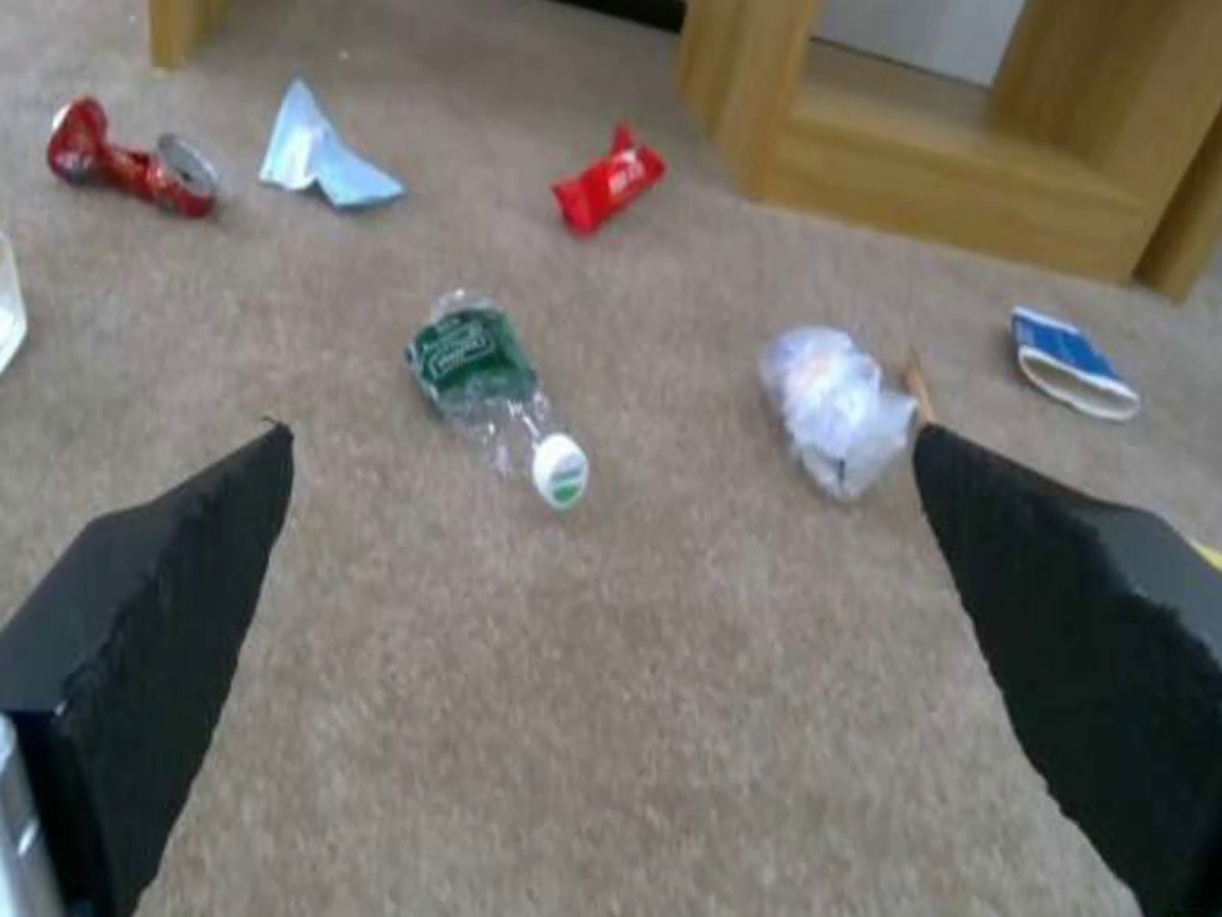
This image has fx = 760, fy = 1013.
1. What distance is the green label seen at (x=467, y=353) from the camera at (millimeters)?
508 millimeters
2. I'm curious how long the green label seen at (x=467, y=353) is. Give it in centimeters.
8.0 centimeters
